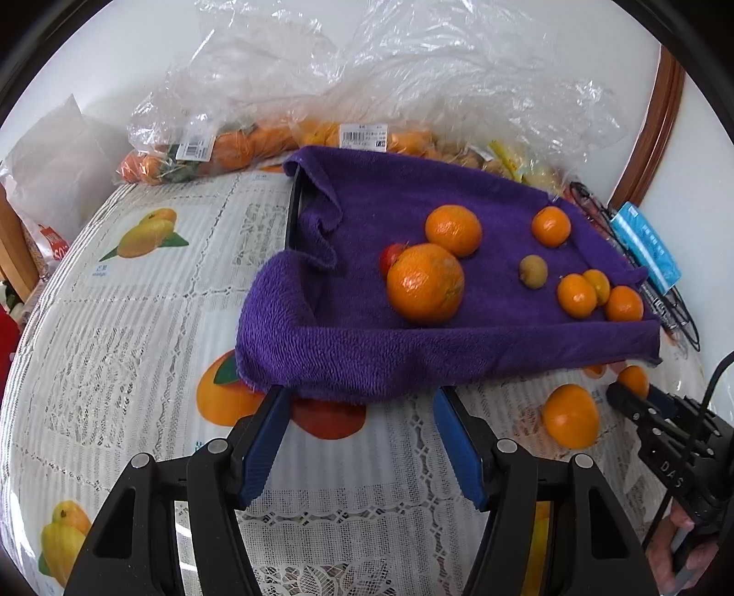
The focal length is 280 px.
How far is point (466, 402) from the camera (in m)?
0.134
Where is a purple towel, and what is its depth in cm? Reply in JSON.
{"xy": [319, 328], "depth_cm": 10.2}
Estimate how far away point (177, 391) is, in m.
0.112
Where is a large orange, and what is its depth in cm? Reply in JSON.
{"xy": [426, 276], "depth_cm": 12.7}
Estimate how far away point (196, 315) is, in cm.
14.0
